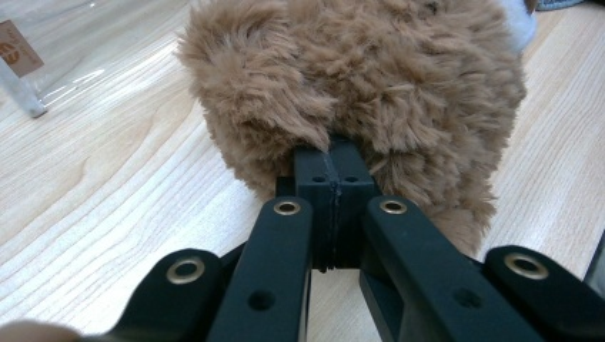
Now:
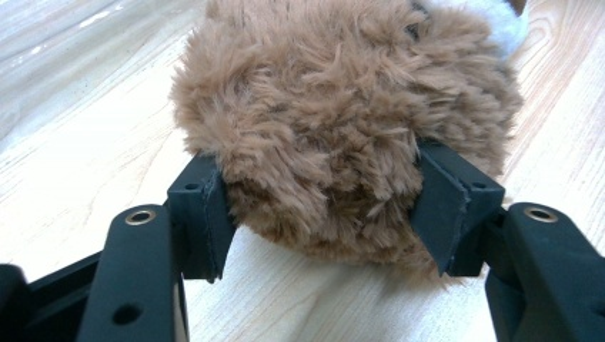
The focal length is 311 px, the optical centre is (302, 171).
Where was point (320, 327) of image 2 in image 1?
hidden
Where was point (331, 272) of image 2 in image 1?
hidden
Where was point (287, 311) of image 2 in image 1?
hidden
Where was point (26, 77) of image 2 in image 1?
[85, 25]
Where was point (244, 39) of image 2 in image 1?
out of view
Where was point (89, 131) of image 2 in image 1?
[144, 67]
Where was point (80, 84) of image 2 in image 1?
[133, 32]
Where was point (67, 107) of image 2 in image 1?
[124, 49]
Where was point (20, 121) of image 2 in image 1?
[84, 58]
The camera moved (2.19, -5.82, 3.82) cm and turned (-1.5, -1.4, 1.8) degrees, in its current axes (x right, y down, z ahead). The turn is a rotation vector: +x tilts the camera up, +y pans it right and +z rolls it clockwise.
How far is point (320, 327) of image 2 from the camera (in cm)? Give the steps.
Same point in image 1: hidden, so can't triangulate
Depth ≈ 14.1 cm
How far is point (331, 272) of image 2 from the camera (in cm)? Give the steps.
Same point in image 1: hidden, so can't triangulate
Depth ≈ 15.3 cm
